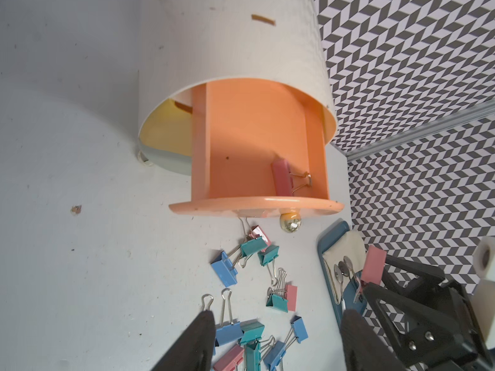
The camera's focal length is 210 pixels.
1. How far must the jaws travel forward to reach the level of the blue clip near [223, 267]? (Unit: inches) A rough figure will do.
Approximately 8 inches.
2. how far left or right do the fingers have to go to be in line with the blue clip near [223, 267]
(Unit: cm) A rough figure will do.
Estimate: 8 centimetres left.
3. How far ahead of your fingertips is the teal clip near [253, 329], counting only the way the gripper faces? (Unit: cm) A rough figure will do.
Around 18 centimetres to go.
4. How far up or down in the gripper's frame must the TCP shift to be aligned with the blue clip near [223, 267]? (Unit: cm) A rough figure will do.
The up/down move of the end effector in its own frame that lines it up with the blue clip near [223, 267] is 19 centimetres down.
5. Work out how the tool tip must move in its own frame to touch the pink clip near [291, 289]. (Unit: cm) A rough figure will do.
You'd move 6 centimetres right, 32 centimetres down and 29 centimetres forward.
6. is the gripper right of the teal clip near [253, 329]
yes
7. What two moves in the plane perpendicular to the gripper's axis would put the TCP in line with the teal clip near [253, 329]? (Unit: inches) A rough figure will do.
To line the gripper up with the teal clip near [253, 329] in its own frame, it should move 1 inch left and 12 inches down.
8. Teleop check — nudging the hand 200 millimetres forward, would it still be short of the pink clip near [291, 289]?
yes
